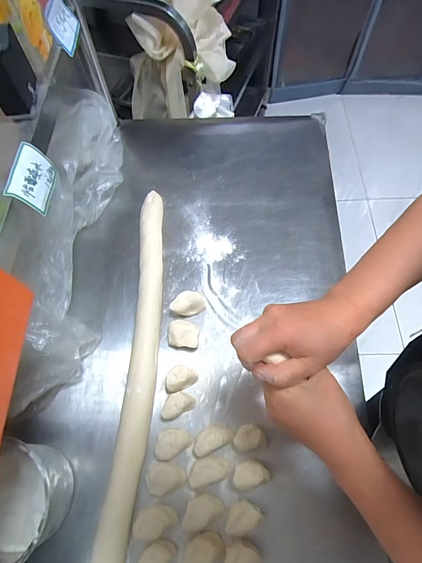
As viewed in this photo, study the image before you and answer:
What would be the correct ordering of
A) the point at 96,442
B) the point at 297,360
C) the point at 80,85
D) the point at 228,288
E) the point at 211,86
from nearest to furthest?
1. the point at 297,360
2. the point at 96,442
3. the point at 228,288
4. the point at 80,85
5. the point at 211,86

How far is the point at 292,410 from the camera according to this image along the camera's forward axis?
309 mm

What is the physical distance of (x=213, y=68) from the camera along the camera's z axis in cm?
86.2

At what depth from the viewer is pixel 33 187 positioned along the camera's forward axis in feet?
1.426

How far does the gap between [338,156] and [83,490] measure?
6.488 ft

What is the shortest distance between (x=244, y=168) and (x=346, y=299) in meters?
0.477

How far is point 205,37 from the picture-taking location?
2.903ft

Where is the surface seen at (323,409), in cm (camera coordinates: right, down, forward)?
(10.9, 12.5, 30.4)

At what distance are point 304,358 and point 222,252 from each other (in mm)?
366

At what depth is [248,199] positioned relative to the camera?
27.31 inches

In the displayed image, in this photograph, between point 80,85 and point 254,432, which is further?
point 80,85

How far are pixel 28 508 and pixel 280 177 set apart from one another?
0.745 meters

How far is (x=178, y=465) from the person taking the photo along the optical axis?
1.562 feet

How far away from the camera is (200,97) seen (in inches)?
35.70

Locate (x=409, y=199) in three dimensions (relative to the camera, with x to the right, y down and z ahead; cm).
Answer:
(101.8, -41.0, 171.3)

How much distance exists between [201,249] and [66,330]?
11.56 inches

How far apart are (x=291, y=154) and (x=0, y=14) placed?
1.828 ft

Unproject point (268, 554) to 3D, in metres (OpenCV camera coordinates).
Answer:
(0.082, 0.390, 0.427)

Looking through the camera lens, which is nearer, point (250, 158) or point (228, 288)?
point (228, 288)

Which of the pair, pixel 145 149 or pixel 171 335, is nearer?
pixel 171 335

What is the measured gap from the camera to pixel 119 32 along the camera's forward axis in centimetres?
101.9

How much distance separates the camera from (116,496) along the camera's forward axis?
430 mm

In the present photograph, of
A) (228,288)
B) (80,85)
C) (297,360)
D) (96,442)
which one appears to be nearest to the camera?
(297,360)
